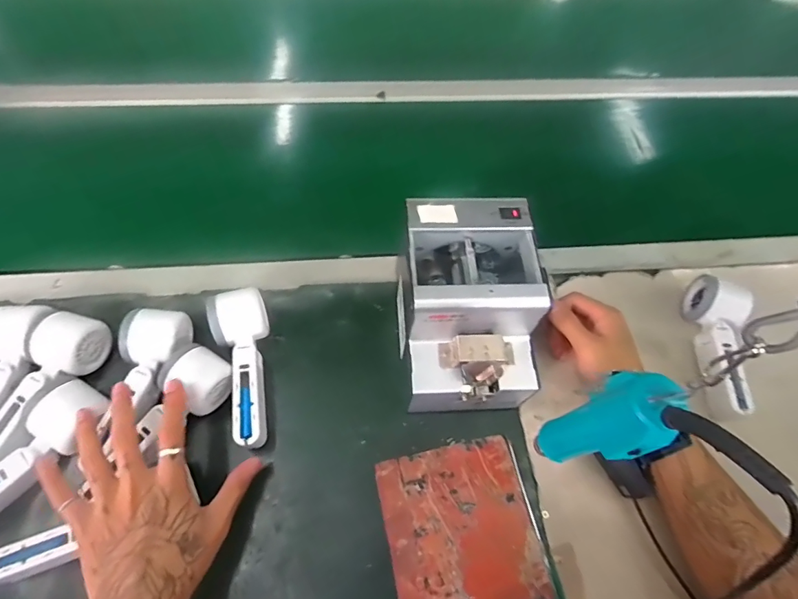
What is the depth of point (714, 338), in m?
0.50
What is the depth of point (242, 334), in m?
0.45
